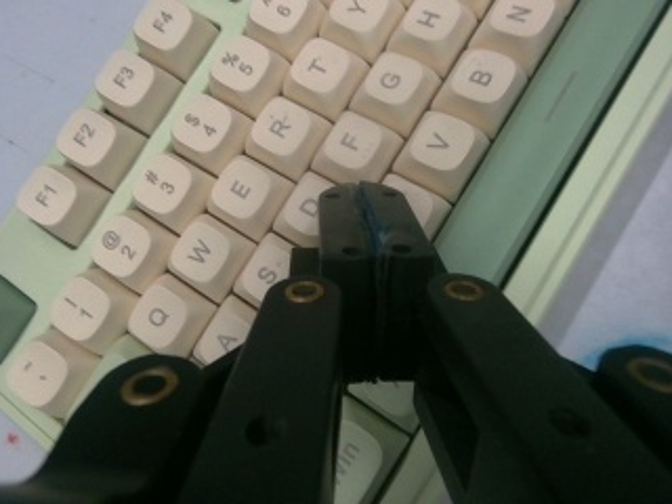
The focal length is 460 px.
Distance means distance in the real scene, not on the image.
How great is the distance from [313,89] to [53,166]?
9.6 centimetres

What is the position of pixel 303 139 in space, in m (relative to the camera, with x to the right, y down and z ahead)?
(-0.011, -0.036, 0.147)

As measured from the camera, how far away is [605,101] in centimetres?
13.1

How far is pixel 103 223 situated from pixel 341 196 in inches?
3.46

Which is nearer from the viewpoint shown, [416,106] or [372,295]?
[372,295]

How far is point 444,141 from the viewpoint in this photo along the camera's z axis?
13.4cm

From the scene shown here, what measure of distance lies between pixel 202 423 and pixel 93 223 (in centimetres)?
12.3

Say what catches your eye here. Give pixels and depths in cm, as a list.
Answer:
- long green space bar [538,135]: 13.2 cm

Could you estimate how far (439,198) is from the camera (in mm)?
134

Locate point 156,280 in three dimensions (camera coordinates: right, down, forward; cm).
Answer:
(-5.8, 0.9, 14.7)

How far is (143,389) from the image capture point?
0.062 meters

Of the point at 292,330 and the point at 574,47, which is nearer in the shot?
the point at 292,330

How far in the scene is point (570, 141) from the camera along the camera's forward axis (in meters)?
0.128

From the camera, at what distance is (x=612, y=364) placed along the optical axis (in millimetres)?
66

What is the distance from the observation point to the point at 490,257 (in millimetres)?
126

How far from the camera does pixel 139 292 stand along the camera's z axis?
14.6 cm

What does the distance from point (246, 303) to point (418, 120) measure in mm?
80
